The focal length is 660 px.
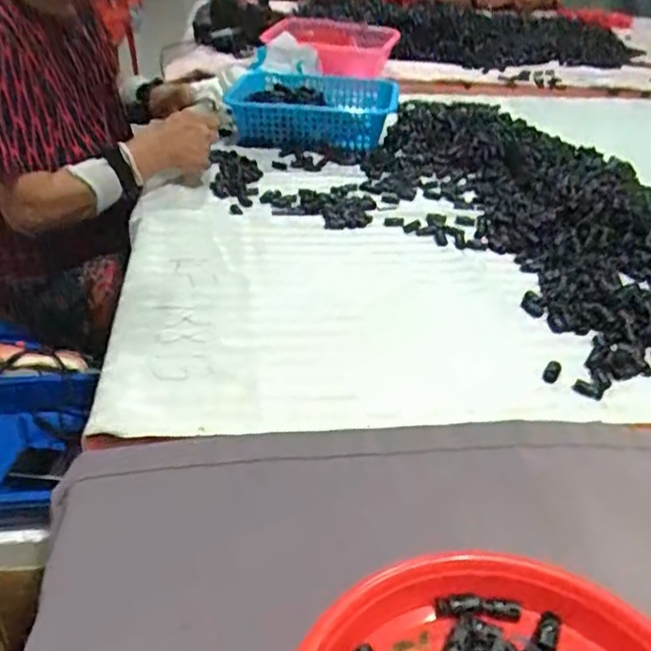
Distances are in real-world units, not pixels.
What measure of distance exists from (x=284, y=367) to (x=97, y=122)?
1.772 ft

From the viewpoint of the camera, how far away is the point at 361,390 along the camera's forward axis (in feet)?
2.000

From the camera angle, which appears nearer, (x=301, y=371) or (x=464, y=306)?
(x=301, y=371)

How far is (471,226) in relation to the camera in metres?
0.916

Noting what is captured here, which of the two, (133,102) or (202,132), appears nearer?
(202,132)

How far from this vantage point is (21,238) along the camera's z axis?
971 millimetres

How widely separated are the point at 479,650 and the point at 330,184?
762mm

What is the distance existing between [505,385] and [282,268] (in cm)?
32.1

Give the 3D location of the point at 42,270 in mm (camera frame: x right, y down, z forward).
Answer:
(-439, -85, 1023)

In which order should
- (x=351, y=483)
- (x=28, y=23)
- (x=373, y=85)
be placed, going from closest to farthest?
(x=351, y=483), (x=28, y=23), (x=373, y=85)

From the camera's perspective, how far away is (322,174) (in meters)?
1.070

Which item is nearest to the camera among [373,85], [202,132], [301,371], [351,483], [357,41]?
[351,483]

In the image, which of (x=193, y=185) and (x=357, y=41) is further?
(x=357, y=41)

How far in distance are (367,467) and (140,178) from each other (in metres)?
0.627

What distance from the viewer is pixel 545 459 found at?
0.565 m

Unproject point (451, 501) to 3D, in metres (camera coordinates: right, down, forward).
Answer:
(0.109, 0.153, 0.569)

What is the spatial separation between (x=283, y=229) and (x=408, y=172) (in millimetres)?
283

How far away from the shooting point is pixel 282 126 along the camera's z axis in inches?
45.96

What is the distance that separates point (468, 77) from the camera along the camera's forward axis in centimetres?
167.4

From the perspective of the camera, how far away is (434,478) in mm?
562

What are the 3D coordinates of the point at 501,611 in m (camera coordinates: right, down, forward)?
(0.116, 0.188, 0.433)

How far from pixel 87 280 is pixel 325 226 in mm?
387

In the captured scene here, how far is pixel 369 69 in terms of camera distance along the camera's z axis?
5.331ft
